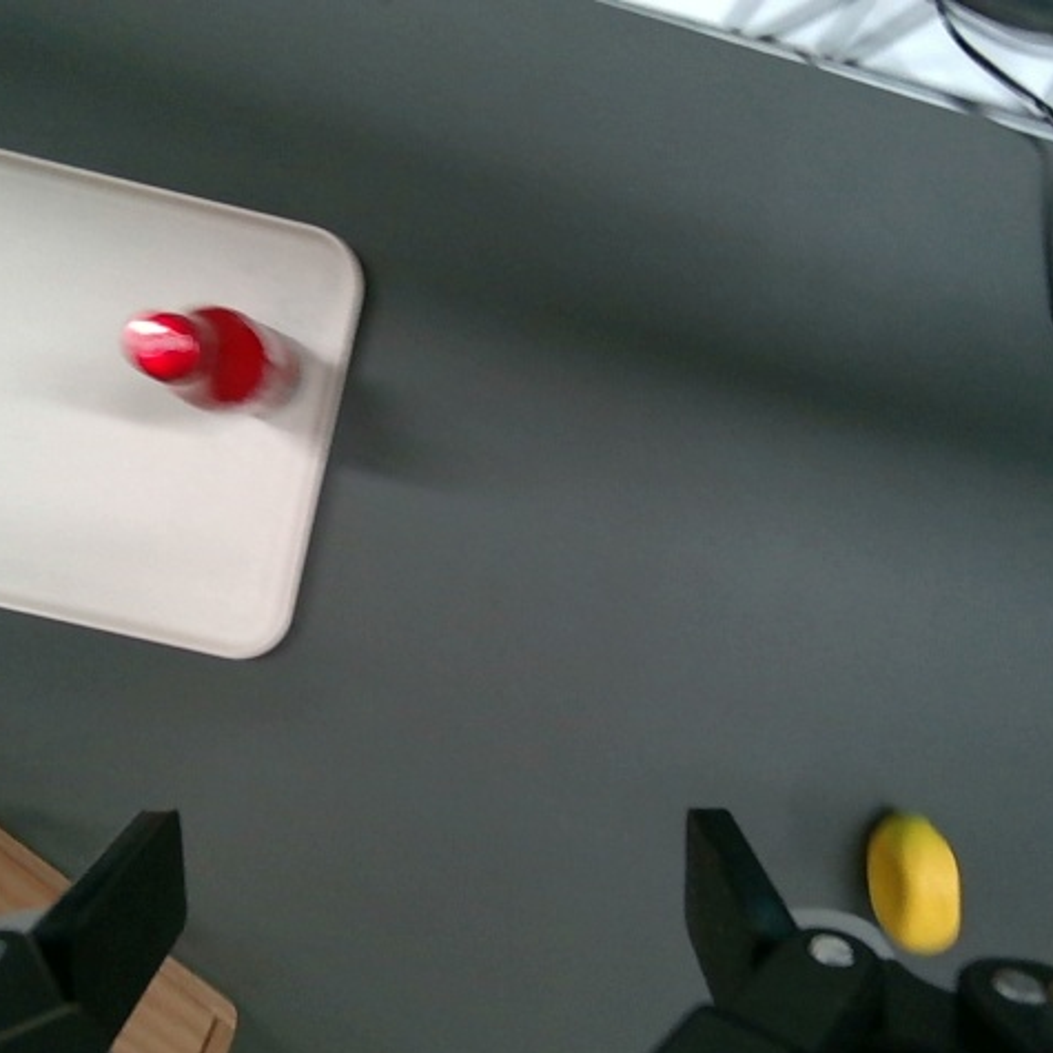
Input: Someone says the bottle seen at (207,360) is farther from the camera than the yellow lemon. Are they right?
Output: no
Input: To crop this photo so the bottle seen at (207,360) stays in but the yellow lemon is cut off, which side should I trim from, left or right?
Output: right
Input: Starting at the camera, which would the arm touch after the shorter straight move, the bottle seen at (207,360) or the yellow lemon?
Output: the bottle
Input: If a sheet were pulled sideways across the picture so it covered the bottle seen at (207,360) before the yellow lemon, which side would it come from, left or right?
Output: left
